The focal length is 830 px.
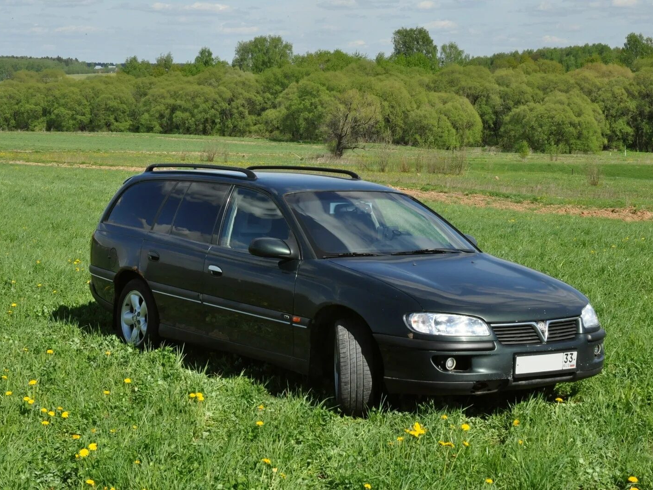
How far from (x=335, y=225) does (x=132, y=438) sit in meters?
2.21

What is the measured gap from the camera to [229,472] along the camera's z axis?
3.99 meters

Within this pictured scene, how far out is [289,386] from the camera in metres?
5.99

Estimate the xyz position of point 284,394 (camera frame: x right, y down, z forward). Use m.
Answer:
(-0.29, 1.02, 5.63)

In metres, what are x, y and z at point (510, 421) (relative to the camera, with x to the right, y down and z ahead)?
(1.12, 1.08, 5.03)

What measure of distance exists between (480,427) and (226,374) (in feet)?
7.00

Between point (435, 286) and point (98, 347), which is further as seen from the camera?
point (98, 347)

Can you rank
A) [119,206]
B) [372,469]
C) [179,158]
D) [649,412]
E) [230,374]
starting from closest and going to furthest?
[372,469] < [649,412] < [230,374] < [119,206] < [179,158]

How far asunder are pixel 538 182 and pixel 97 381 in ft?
153

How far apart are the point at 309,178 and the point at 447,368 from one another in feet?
8.14

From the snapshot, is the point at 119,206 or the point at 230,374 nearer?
the point at 230,374

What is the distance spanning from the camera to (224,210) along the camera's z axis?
6.49 m

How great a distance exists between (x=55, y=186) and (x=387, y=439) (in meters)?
23.3

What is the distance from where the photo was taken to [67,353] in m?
6.39

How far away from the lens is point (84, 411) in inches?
195

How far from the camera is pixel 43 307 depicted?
8320 millimetres

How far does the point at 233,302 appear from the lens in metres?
6.02

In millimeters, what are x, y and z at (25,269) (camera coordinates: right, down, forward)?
(-3745, 309, 10296)

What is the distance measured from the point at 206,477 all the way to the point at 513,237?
37.8 ft

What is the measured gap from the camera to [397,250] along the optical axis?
5992 mm

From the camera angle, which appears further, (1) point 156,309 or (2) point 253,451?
(1) point 156,309

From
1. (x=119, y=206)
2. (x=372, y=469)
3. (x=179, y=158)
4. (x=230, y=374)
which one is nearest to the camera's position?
(x=372, y=469)

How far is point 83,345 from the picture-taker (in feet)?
22.2
